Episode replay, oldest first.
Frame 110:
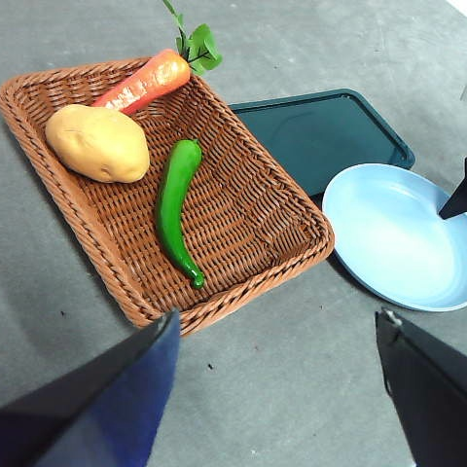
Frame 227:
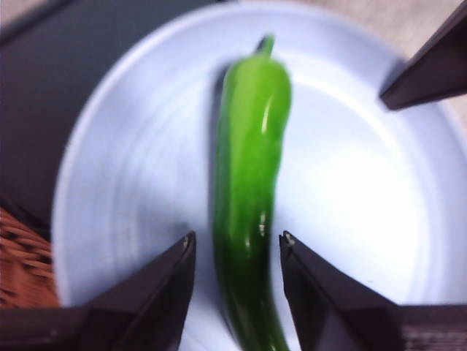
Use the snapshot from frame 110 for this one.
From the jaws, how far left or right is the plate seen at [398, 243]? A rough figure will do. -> Right by 14 cm.
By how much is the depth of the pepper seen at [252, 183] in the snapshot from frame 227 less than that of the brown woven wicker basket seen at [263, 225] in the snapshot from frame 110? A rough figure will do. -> 29 cm.
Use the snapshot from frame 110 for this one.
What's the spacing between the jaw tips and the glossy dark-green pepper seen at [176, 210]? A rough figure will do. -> Roughly 29 cm.
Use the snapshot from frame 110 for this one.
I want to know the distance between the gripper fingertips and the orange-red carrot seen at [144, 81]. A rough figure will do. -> Roughly 38 cm.
